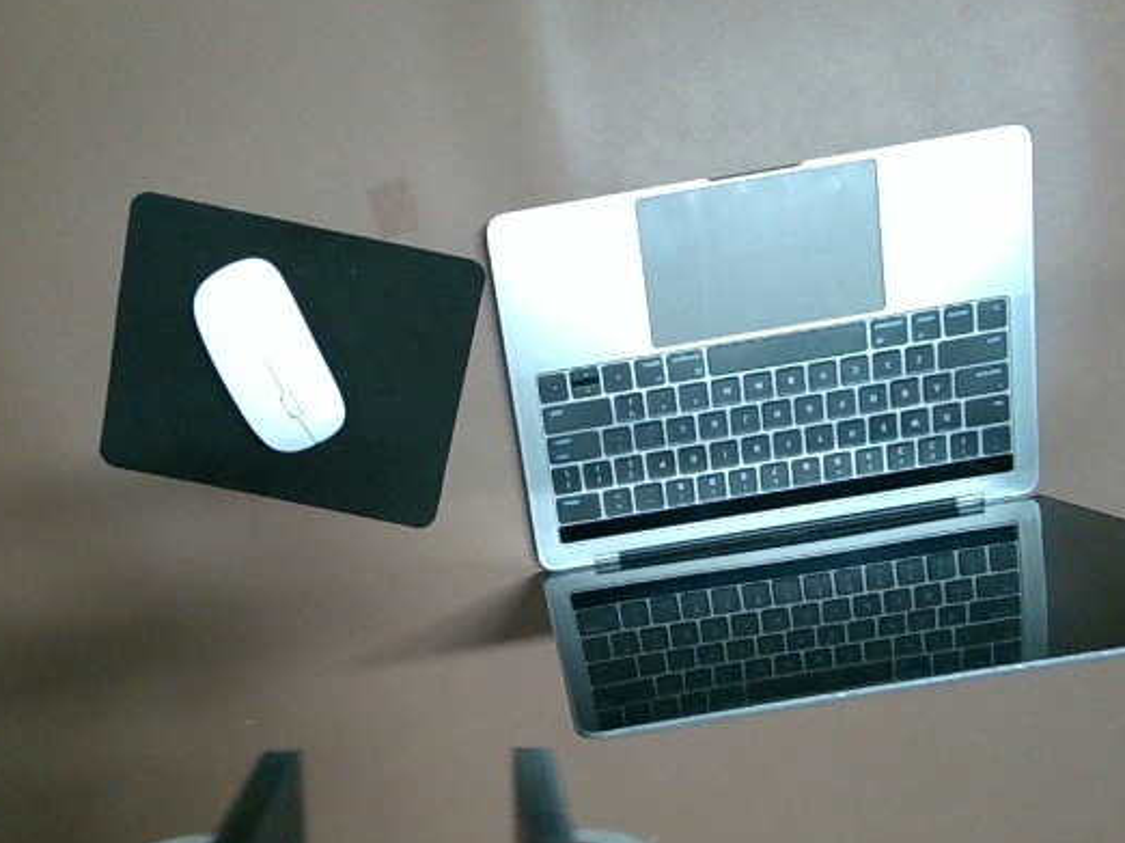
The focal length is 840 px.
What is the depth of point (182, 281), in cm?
48.0
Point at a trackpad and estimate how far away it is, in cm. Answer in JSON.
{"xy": [766, 253], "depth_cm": 46.6}
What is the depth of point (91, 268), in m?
0.48
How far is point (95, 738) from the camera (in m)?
0.54
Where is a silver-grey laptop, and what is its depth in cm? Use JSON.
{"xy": [761, 363], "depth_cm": 47.9}
